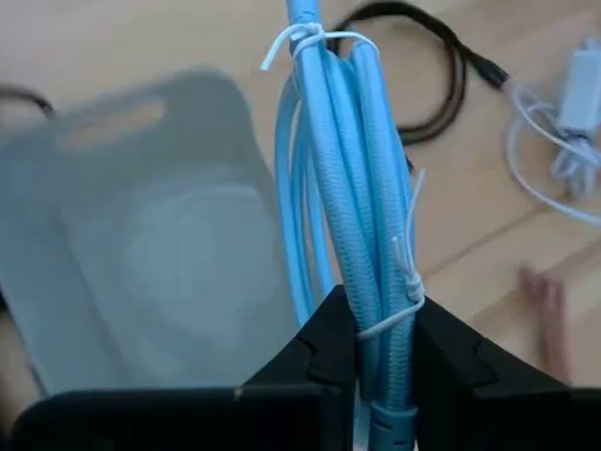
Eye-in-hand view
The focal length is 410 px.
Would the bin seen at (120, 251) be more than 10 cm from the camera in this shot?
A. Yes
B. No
A. Yes
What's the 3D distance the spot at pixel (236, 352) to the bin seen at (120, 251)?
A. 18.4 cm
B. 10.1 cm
B. 10.1 cm
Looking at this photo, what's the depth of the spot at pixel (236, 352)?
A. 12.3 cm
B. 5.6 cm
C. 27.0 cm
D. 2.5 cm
C. 27.0 cm
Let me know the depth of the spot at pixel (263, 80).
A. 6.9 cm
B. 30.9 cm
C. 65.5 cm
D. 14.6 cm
B. 30.9 cm
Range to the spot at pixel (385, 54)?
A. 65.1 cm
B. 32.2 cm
B. 32.2 cm
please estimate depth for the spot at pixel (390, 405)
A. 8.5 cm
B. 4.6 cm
A. 8.5 cm
